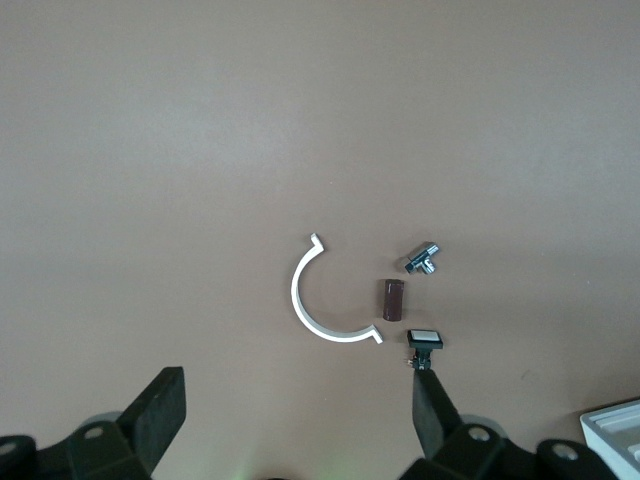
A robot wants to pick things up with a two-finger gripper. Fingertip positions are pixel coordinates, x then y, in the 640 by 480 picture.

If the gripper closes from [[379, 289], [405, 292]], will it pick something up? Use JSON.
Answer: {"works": true}

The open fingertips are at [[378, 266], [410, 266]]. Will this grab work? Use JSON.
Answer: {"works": false, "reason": "misses"}

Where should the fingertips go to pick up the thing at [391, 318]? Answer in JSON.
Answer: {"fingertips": [[377, 297], [406, 299]]}

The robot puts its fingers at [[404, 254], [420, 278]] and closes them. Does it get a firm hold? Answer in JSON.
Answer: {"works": true}

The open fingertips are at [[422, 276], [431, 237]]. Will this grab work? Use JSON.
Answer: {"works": true}

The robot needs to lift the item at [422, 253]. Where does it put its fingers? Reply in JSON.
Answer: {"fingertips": [[412, 246], [434, 275]]}

